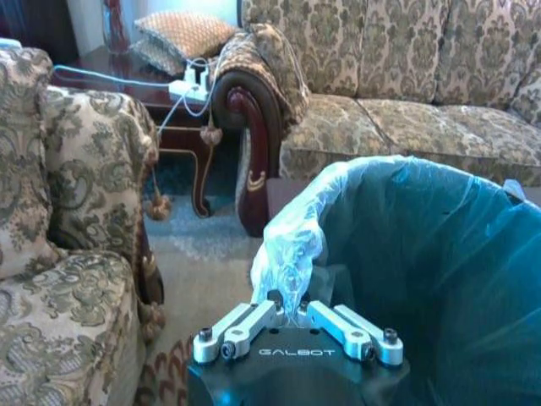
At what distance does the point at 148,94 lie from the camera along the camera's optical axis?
1330 mm

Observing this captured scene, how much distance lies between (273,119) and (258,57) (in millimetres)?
249

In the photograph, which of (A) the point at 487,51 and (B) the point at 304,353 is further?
(A) the point at 487,51

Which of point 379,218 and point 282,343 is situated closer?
point 282,343

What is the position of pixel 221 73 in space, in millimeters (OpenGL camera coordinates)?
(-226, 423, -1172)

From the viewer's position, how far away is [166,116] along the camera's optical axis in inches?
50.75

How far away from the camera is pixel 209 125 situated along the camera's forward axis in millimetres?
1273

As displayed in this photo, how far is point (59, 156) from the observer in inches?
27.15

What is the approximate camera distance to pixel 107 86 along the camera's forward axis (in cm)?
133.7

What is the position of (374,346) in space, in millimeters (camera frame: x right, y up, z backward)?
(43, -46, -119)

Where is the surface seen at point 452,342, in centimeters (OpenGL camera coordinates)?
(17.4, -10.1, -26.7)

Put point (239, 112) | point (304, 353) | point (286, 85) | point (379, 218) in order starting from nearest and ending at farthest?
point (304, 353) < point (379, 218) < point (239, 112) < point (286, 85)

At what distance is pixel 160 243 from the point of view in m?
1.406

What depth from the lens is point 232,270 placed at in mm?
1337

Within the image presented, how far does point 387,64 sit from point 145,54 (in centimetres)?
147.5

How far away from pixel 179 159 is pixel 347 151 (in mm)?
852

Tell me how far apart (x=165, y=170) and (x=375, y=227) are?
145.5 cm

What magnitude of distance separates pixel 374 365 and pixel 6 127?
0.825 metres

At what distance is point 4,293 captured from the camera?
591mm

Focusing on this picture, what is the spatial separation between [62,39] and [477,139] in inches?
99.04

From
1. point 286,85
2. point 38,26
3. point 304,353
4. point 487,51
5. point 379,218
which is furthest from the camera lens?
point 487,51

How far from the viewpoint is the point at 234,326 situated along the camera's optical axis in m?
0.133

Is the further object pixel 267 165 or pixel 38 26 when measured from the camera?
pixel 38 26
